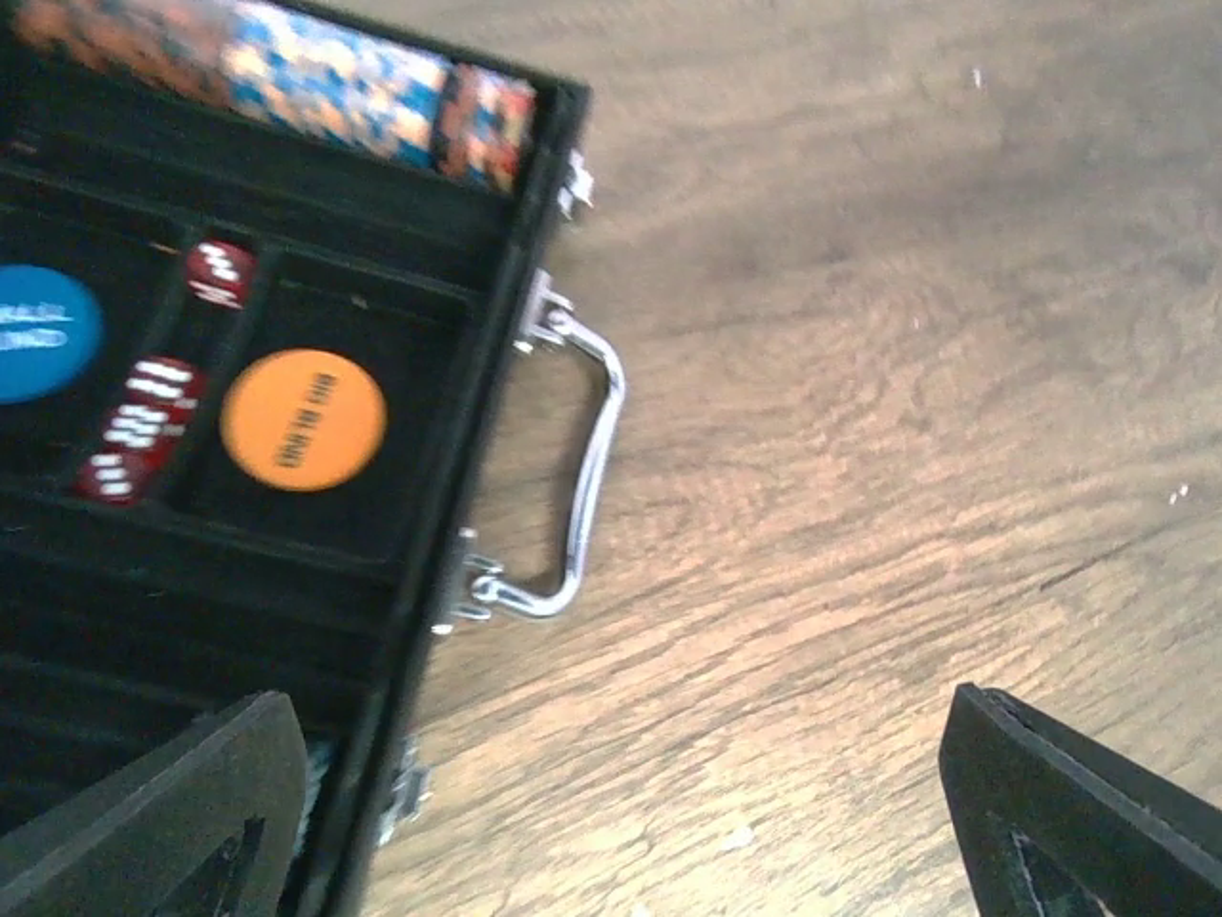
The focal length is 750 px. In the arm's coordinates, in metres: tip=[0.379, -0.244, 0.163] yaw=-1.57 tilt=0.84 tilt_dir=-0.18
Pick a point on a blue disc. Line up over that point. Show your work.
Blue disc: pixel (48, 314)
Where the gripper would land: (530, 756)
Gap right in the image ~ -0.162 m
Gap up in the image ~ 0.133 m
Image right, in the arm's axes = (cos(yaw), sin(yaw)) = (cos(-1.57), sin(-1.57)) = (0.001, -1.000)
Image up, in the arm's axes = (-sin(yaw), cos(yaw)) = (1.000, 0.001)
Move = gap right * image right + gap up * image up = -0.162 * (0.001, -1.000) + 0.133 * (1.000, 0.001) = (0.133, 0.162) m
Target = tip + move = (0.379, -0.244) + (0.133, 0.162) = (0.512, -0.082) m
Length of the move = sqrt(0.133**2 + 0.162**2) = 0.210 m
Lined up before moving (within 0.02 m)? 0.210 >= 0.02, so no
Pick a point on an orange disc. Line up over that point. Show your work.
Orange disc: pixel (302, 415)
Where the gripper would land: (530, 756)
Gap right in the image ~ -0.080 m
Gap up in the image ~ 0.104 m
Image right, in the arm's axes = (cos(yaw), sin(yaw)) = (cos(-1.57), sin(-1.57)) = (0.001, -1.000)
Image up, in the arm's axes = (-sin(yaw), cos(yaw)) = (1.000, 0.001)
Move = gap right * image right + gap up * image up = -0.080 * (0.001, -1.000) + 0.104 * (1.000, 0.001) = (0.104, 0.080) m
Target = tip + move = (0.379, -0.244) + (0.104, 0.080) = (0.483, -0.164) m
Length of the move = sqrt(0.104**2 + 0.080**2) = 0.131 m
Lined up before moving (within 0.02 m)? 0.131 >= 0.02, so no
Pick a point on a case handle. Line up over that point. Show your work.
Case handle: pixel (558, 329)
Where the gripper would land: (530, 756)
Gap right in the image ~ 0.002 m
Gap up in the image ~ 0.136 m
Image right, in the arm's axes = (cos(yaw), sin(yaw)) = (cos(-1.57), sin(-1.57)) = (0.001, -1.000)
Image up, in the arm's axes = (-sin(yaw), cos(yaw)) = (1.000, 0.001)
Move = gap right * image right + gap up * image up = 0.002 * (0.001, -1.000) + 0.136 * (1.000, 0.001) = (0.136, -0.002) m
Target = tip + move = (0.379, -0.244) + (0.136, -0.002) = (0.515, -0.246) m
Length of the move = sqrt(0.136**2 + (-0.002)**2) = 0.136 m
Lined up before moving (within 0.02 m)? 0.136 >= 0.02, so no
